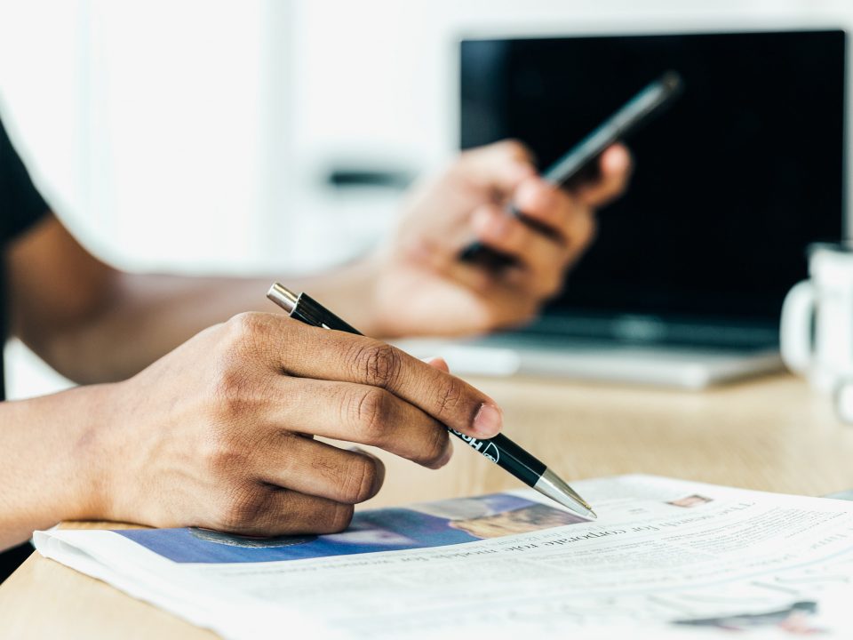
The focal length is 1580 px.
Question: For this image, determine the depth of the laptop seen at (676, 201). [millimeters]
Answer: Maybe 958 mm.

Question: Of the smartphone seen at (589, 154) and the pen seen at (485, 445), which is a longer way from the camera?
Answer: The smartphone, I'd say.

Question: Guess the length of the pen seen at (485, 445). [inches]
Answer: 5.2 in, roughly.

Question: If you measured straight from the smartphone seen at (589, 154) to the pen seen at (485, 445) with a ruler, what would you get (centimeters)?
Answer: They're about 32.5 cm apart.

